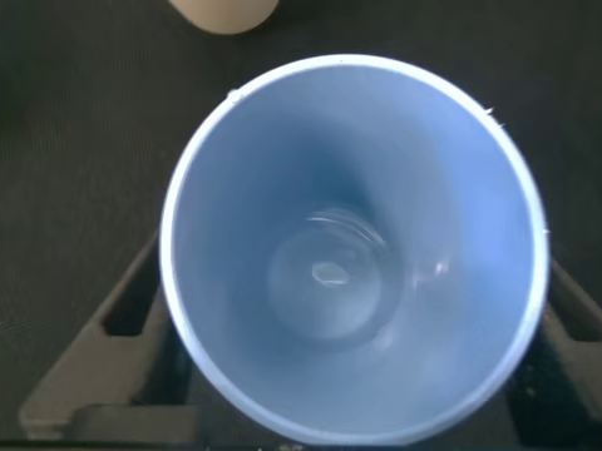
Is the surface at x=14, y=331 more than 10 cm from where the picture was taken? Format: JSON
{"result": true}
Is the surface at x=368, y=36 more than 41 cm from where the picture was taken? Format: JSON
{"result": false}
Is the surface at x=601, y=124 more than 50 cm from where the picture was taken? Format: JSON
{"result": false}
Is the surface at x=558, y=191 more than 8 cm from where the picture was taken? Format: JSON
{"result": true}
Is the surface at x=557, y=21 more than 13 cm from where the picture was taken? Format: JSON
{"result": true}
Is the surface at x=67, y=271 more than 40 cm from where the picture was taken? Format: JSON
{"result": false}
